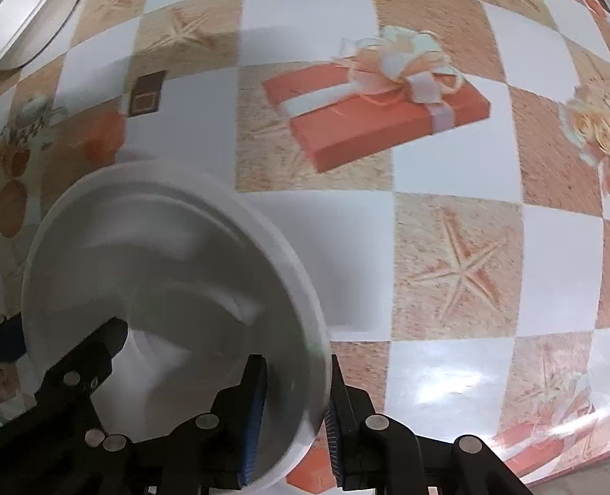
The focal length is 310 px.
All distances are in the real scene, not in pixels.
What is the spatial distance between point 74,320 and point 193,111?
119 millimetres

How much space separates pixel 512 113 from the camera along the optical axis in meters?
0.127

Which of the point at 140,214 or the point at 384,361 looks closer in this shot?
the point at 140,214

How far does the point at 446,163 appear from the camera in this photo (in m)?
0.131

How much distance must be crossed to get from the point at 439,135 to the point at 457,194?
3.0 cm

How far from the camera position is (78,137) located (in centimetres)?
13.9

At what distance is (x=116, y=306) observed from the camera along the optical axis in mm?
121

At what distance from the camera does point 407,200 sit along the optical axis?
13.3 centimetres

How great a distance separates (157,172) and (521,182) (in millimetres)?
167

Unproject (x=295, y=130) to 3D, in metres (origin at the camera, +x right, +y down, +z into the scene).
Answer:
(-0.004, -0.054, 0.134)

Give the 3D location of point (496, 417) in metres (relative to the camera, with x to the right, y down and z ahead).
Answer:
(0.114, 0.095, 0.131)

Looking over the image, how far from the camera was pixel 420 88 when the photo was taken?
5.12 inches

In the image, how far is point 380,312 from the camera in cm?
13.4

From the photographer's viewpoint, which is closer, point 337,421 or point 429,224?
point 337,421

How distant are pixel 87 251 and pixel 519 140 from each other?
221mm

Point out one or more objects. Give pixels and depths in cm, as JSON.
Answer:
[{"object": "bowl", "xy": [171, 303], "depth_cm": 12.5}]

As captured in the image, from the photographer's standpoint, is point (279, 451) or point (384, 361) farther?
point (384, 361)

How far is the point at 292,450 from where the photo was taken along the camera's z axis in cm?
8.9
